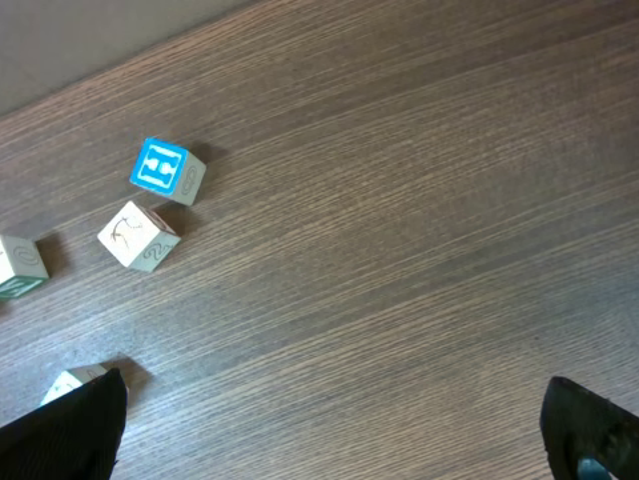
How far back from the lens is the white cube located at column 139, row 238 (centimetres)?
25.9
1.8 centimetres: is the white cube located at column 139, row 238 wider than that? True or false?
true
